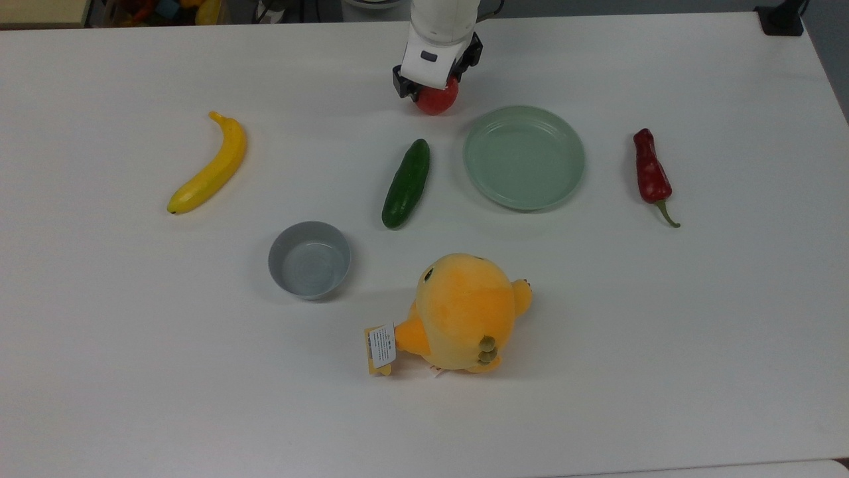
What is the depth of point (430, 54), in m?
0.78
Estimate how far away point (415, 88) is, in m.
0.93
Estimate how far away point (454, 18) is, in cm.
71.3
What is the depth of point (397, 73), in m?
0.89
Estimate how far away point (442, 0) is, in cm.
68.2
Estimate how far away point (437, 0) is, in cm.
68.4
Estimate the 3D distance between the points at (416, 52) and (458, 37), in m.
0.06
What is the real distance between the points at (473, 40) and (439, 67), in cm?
15.2
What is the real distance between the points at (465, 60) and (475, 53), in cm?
3.7
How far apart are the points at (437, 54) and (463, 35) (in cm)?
4.2
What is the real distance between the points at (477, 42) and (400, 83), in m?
0.13
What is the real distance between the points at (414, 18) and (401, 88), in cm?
15.4
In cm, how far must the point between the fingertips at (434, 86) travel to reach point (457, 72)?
4.6
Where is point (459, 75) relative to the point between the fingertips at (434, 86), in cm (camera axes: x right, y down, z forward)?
4.1, -1.2, -2.5
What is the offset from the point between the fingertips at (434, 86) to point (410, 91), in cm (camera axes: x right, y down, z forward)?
-3.9, 2.1, -5.2
